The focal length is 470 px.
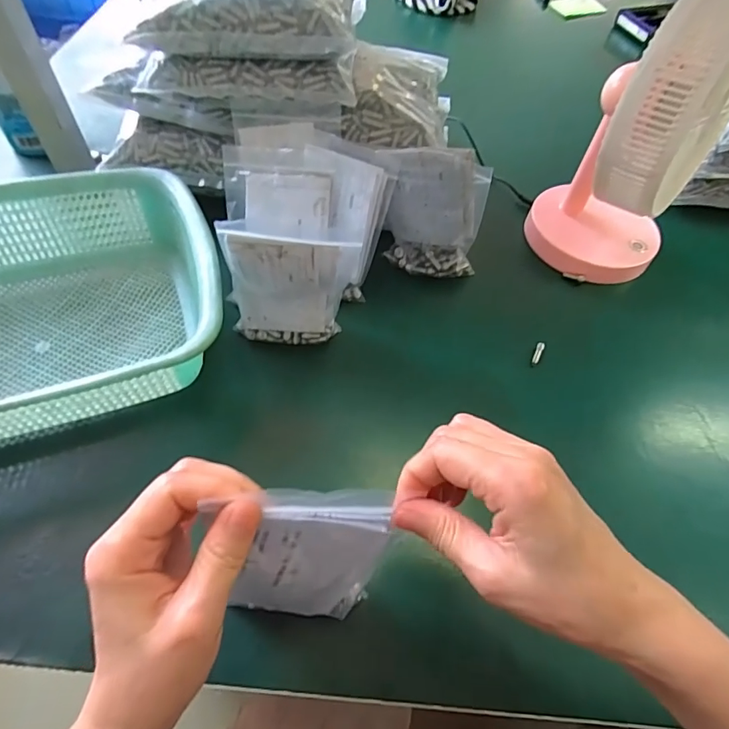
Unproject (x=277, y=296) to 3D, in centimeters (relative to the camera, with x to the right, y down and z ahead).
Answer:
(-6.8, -5.3, 37.1)

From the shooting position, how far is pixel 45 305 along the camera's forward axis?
42.2 cm

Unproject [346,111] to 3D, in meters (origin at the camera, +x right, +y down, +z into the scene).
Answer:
(-0.016, -0.230, 0.429)

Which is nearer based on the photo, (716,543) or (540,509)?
(540,509)

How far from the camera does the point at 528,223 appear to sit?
0.529m

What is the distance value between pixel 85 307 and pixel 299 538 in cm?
32.6

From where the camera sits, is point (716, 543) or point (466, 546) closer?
point (466, 546)

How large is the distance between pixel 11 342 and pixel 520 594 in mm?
431

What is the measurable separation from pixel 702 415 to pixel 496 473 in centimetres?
31.4

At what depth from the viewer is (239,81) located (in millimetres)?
408

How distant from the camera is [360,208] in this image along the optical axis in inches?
15.83

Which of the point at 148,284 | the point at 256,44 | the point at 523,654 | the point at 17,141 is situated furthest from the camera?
the point at 17,141

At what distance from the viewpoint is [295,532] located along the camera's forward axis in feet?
0.741

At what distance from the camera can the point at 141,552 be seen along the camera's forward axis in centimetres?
19.0

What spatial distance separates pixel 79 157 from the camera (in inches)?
19.86

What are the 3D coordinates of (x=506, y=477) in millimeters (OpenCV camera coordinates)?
(57, 45, 188)

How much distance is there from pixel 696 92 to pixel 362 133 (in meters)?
0.256

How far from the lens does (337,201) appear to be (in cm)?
40.6

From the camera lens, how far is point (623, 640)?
0.179 m

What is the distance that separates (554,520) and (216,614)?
14.0 cm

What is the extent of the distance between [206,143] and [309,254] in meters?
0.226

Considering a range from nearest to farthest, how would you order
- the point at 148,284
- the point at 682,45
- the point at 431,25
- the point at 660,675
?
the point at 660,675, the point at 682,45, the point at 148,284, the point at 431,25
